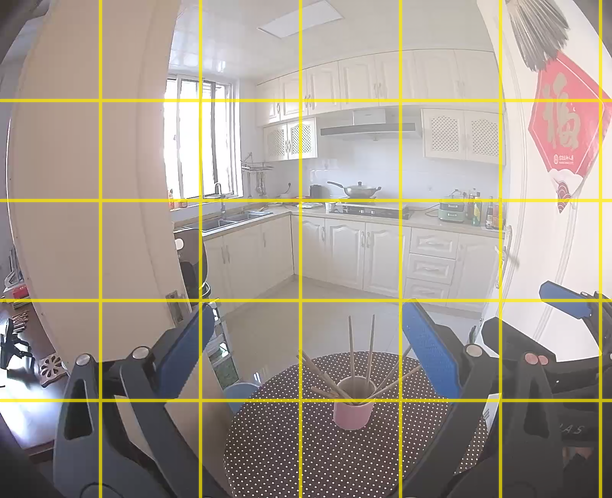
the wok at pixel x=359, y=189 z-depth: 2.1 m
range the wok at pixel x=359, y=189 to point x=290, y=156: 0.9 m
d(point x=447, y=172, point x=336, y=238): 1.2 m
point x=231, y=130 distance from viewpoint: 2.3 m
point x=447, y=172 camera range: 1.9 m
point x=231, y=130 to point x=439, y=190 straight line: 2.3 m
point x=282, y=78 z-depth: 2.2 m
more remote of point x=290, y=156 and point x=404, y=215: point x=290, y=156
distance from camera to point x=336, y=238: 2.2 m
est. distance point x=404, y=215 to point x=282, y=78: 1.9 m
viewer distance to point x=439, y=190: 2.0 m
